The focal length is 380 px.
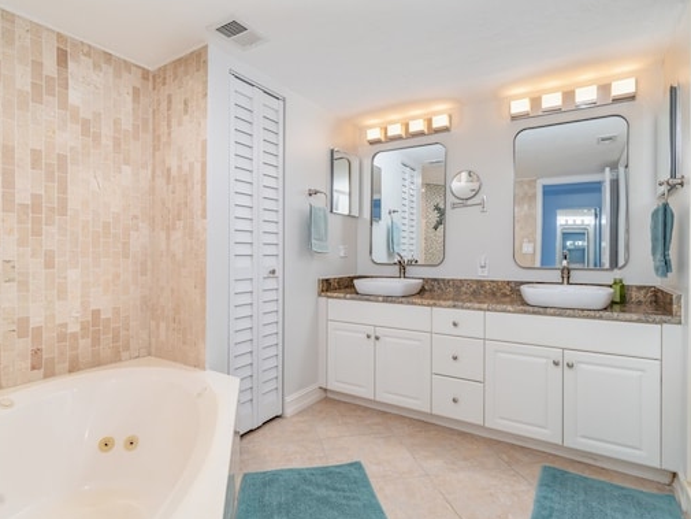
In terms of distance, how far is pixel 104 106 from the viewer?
6.82 ft

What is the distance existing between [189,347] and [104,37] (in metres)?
1.68

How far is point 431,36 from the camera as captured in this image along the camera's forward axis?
1.95 meters

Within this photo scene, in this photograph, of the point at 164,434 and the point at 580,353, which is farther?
the point at 580,353

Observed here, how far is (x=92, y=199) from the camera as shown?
2.02 metres

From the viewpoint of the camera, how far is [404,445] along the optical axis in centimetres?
224

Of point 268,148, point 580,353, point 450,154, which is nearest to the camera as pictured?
point 580,353

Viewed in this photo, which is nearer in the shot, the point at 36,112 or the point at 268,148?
the point at 36,112

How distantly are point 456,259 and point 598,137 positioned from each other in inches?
46.0

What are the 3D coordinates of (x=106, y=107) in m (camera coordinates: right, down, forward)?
(-1.32, -0.84, 2.09)

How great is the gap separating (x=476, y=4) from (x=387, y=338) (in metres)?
1.90

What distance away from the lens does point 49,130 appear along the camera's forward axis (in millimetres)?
1857

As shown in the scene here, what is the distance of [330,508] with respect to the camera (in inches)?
65.0

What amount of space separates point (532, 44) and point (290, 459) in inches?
99.7

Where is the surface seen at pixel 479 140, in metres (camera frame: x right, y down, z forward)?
(0.97, -0.87, 2.81)

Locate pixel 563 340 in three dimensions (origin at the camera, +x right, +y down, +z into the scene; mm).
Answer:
(1139, 423, 2046)

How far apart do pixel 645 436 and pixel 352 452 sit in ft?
4.69

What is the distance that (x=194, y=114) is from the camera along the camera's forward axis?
6.80ft

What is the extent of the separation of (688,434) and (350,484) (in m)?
1.51

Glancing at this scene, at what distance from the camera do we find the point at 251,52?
210 cm

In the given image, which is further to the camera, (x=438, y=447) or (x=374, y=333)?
(x=374, y=333)

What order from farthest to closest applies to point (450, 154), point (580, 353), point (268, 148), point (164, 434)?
point (450, 154) → point (268, 148) → point (580, 353) → point (164, 434)

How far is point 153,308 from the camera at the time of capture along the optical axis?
228 cm
